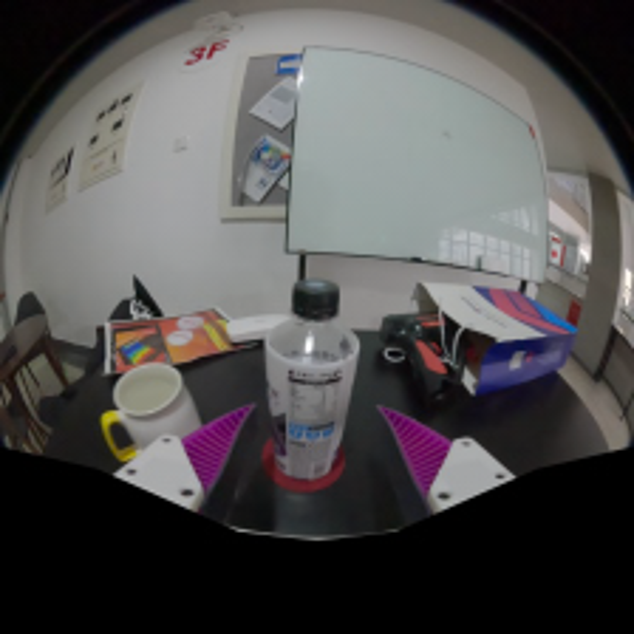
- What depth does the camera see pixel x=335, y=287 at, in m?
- 0.16m
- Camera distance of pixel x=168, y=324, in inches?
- 19in
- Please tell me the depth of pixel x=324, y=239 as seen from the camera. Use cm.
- 72cm
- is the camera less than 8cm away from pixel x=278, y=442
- no
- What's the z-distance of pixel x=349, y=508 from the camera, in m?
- 0.18m
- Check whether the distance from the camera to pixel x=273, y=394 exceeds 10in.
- no
